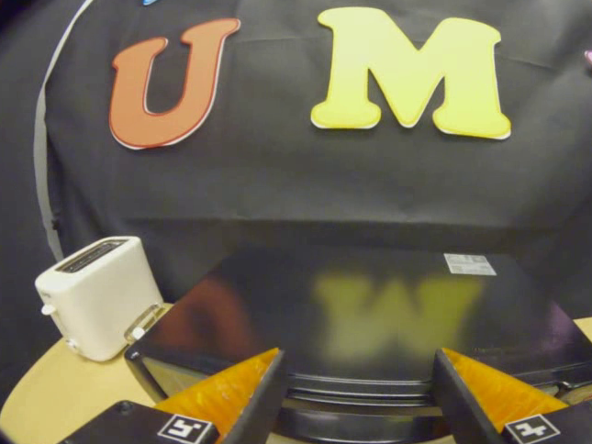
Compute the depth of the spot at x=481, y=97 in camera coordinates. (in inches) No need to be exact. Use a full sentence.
The range from the camera to the spot at x=481, y=97 is 16 inches.

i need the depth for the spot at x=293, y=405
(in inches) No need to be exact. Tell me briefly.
The depth of the spot at x=293, y=405 is 5 inches.

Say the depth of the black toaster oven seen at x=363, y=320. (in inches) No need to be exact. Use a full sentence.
Measured from the camera, the black toaster oven seen at x=363, y=320 is 7 inches away.

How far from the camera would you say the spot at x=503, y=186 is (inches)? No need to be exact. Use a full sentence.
Looking through the camera, the spot at x=503, y=186 is about 16 inches away.

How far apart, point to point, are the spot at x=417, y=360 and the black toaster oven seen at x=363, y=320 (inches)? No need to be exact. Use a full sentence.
The distance separating the spot at x=417, y=360 and the black toaster oven seen at x=363, y=320 is roughly 2 inches.

